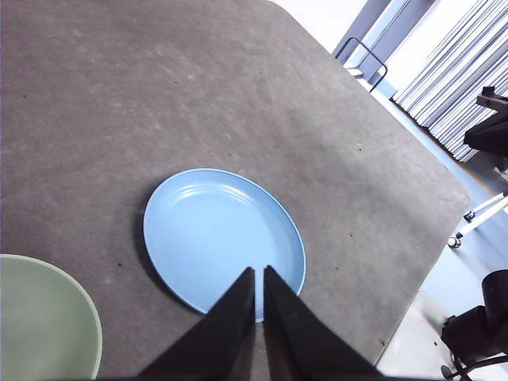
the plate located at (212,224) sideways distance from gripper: 6 cm to the left
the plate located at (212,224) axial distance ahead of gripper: 29 cm
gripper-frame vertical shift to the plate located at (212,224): 12 cm down
